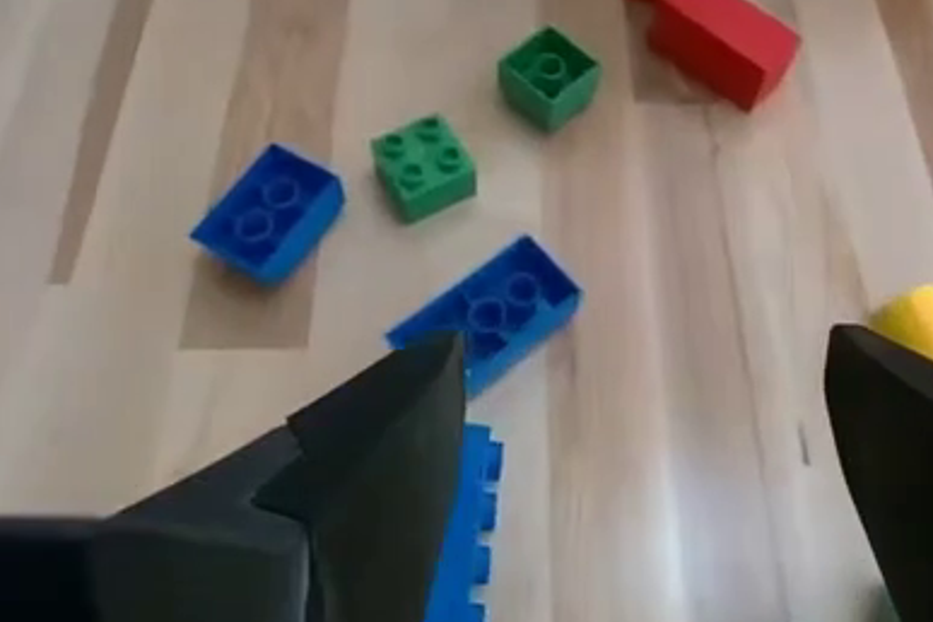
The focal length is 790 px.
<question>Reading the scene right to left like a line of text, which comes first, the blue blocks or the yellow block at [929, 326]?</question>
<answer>The yellow block.</answer>
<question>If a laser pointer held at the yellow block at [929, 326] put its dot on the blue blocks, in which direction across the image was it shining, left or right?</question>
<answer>Left.</answer>
